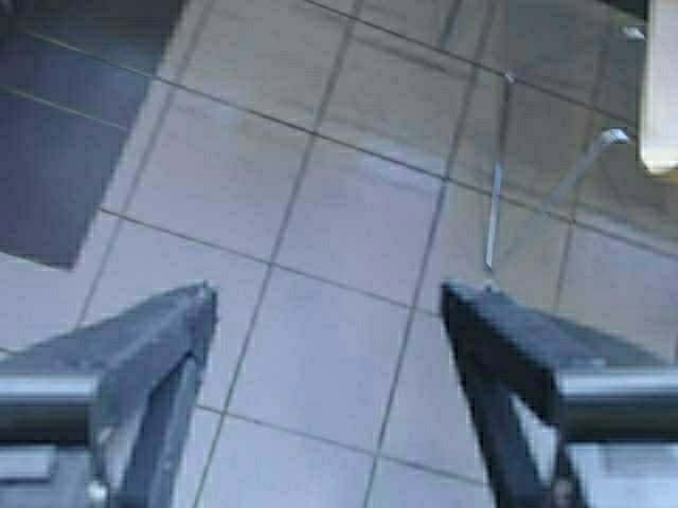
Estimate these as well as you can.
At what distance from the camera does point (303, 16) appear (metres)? 1.39 m
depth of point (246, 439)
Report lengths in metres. 1.21 m
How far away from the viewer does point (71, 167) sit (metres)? 1.25 m
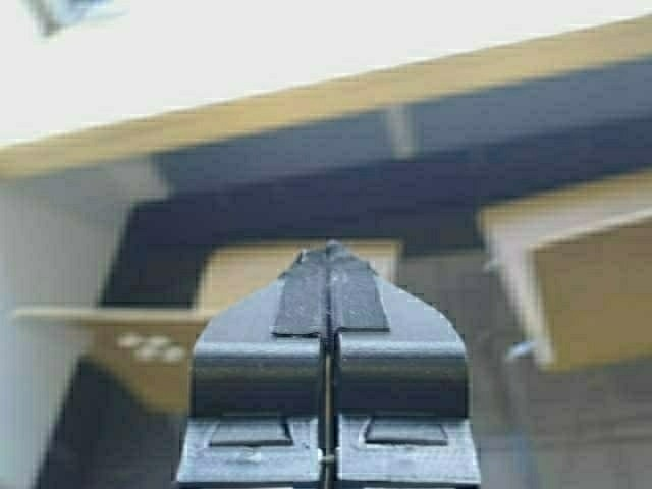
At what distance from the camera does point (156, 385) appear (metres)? 0.82 m
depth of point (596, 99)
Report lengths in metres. 1.58 m
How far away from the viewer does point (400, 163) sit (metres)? 1.76 m
